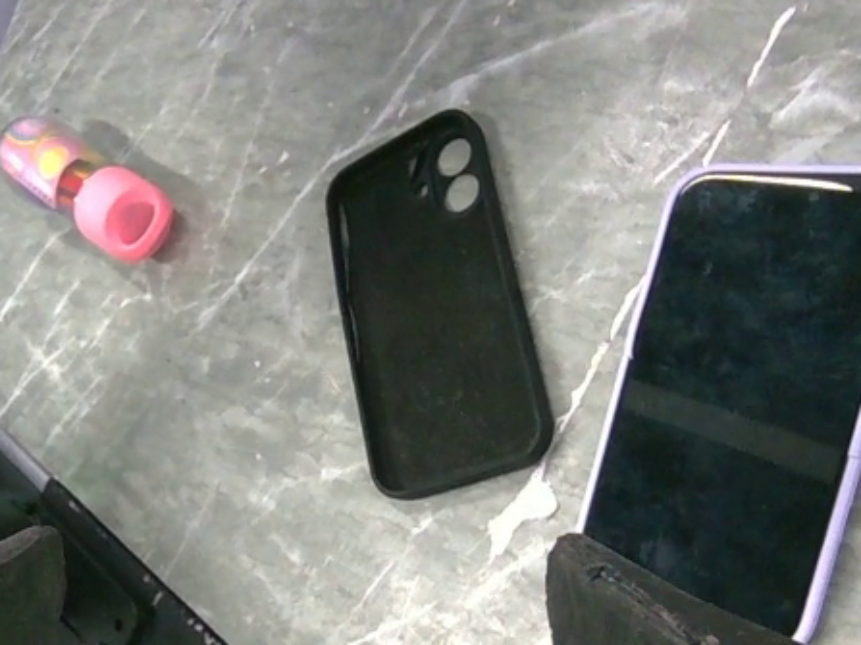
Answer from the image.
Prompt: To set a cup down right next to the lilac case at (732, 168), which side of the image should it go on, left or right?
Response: right

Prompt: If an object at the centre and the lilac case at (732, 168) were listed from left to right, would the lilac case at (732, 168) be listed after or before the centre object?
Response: after

